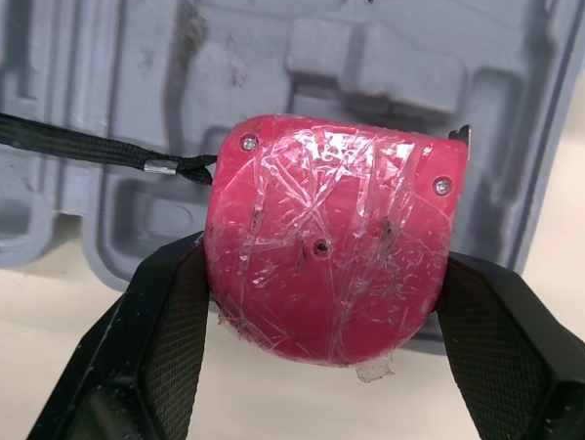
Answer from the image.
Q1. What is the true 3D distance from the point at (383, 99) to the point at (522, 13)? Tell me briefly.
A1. Approximately 0.048 m.

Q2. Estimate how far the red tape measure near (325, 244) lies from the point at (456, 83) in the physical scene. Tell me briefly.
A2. I'd say 0.055 m.

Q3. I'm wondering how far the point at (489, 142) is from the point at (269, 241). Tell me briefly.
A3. It's about 0.077 m.

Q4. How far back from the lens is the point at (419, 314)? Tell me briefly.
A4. The depth is 0.086 m.

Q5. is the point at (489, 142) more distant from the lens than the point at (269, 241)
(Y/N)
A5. Y

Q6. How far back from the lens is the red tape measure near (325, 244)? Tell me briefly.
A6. About 0.085 m from the camera.

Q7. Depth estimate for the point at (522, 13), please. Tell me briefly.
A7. It's roughly 0.104 m from the lens.

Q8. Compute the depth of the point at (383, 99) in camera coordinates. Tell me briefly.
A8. 0.098 m or so.

